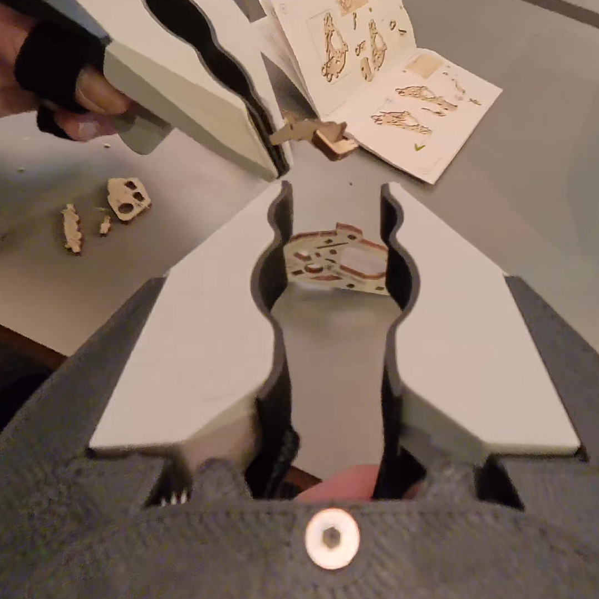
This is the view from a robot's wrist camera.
Input: Say the depth of the cut-out wooden plate @ 335,258. I need it in inches. No need to be exact. Number only.
Output: 9
Input: Tell me whether point 27,38 is closer to the camera than the open instruction booklet @ 382,76. Yes or no?
Output: Yes.
Input: Can you tell how far point 42,251 is from the camera in inches? No need to be exact. Number only.
Output: 9
Input: From this vantage point, how far off is point 3,421 in inches? No need to be exact. Number only.
Output: 30
Input: does point 156,290 sit further than 5.6 inches away from the lens
Yes or no?
Output: No.
Input: How much more remote from the camera is point 356,104 than point 305,129 in inches? No need to be exact. Number only.
Output: 7
Input: depth from camera for point 13,290
I need it in inches. No need to be exact. Number only.
Output: 9
